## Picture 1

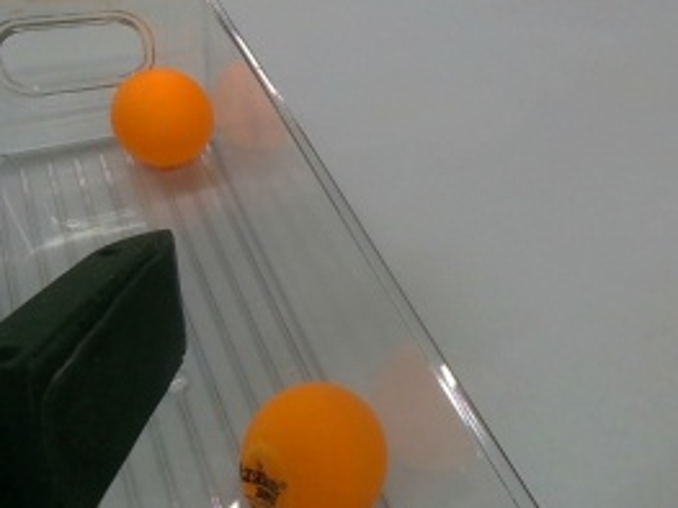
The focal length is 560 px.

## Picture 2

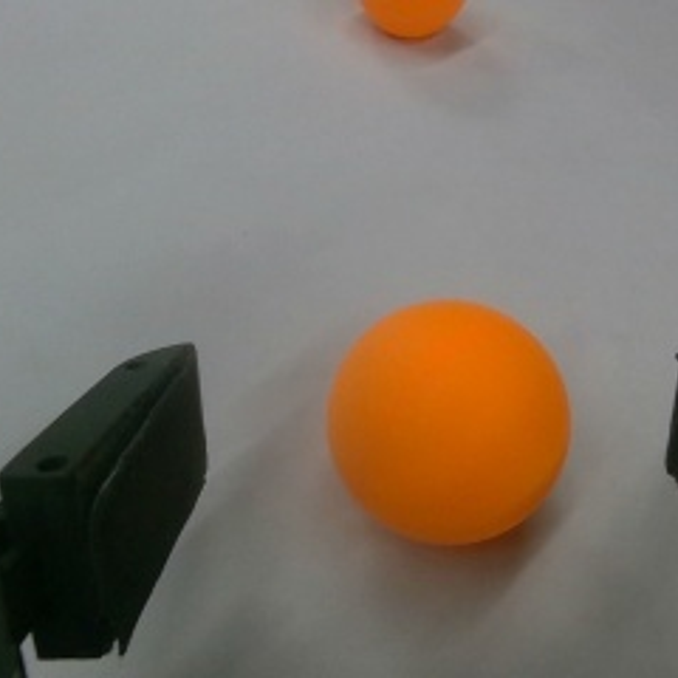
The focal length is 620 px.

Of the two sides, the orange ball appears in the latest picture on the right.
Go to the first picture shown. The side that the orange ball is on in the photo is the left.
